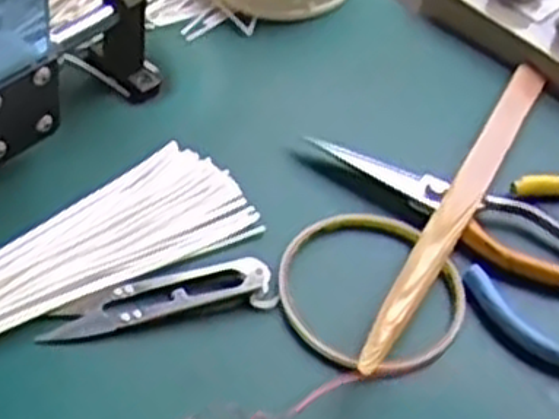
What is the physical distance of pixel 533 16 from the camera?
0.56 metres

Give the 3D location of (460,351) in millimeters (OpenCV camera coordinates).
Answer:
(76, 60, 430)

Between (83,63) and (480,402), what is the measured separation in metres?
0.26

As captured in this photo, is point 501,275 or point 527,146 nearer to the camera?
point 501,275

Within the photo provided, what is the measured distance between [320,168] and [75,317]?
149 millimetres

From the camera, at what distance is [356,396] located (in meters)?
0.41

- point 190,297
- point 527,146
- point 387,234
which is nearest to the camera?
point 190,297

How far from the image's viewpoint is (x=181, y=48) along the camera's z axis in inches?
21.12

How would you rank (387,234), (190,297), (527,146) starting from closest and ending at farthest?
1. (190,297)
2. (387,234)
3. (527,146)

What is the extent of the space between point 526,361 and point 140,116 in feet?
0.72

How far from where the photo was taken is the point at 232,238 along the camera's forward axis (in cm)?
45.9

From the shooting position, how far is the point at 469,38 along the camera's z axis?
583mm

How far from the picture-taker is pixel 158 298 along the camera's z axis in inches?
16.92

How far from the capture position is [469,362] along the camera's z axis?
1.401ft

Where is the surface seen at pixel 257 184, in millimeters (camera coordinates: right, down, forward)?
(-11, -12, 485)

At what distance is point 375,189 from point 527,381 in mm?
115

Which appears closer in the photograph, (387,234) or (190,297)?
(190,297)

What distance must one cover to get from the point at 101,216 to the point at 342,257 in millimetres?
113

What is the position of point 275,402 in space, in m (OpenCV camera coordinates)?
(-0.002, 0.080, 0.411)

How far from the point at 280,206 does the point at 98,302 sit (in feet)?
0.34

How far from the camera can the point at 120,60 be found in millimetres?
507

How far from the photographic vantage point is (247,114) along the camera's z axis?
0.52 metres

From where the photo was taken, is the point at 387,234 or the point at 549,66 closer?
the point at 387,234
